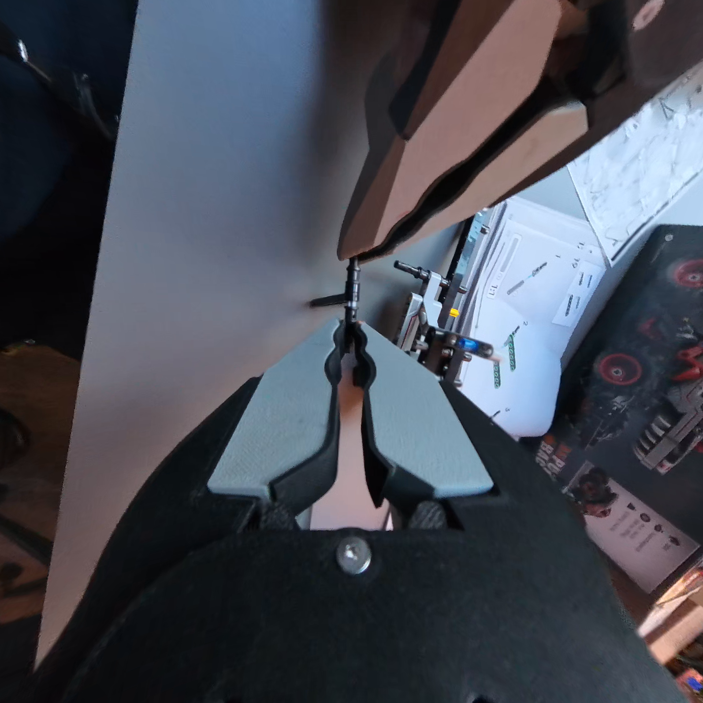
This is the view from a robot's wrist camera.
The camera depth at the surface at (14, 684) is 64.0 cm.
The surface at (593, 261) has a depth from the camera of 24.2 cm.
From the lens, the surface at (34, 190) is about 17.4 cm away.
As the crow flies, the surface at (593, 261) to the surface at (51, 157) is 38.1 cm.
In camera coordinates, the surface at (433, 134) has a depth of 9.1 cm.
